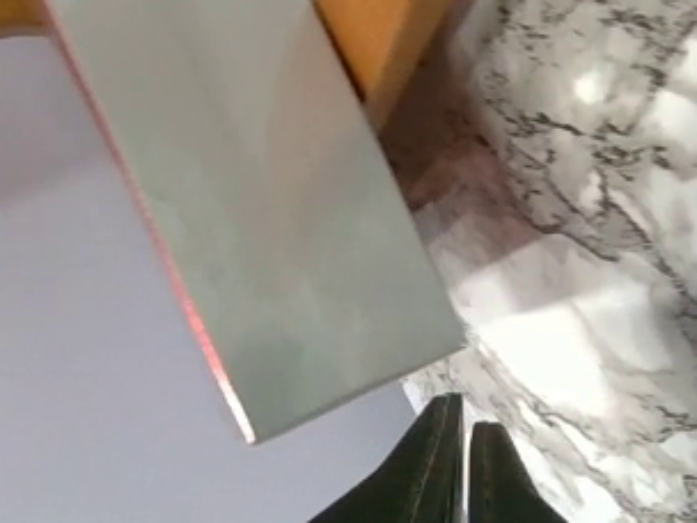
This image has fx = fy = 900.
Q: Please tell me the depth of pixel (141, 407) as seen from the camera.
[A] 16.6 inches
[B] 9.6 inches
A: [A]
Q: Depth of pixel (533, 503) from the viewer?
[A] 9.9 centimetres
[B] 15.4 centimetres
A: [A]
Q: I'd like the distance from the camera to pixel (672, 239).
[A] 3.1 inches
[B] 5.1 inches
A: [B]
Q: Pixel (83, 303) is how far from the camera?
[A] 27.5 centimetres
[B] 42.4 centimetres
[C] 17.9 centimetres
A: [B]
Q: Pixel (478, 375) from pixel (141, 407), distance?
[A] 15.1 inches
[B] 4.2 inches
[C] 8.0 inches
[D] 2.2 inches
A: [C]
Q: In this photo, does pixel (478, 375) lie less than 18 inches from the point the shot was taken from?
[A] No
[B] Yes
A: [B]
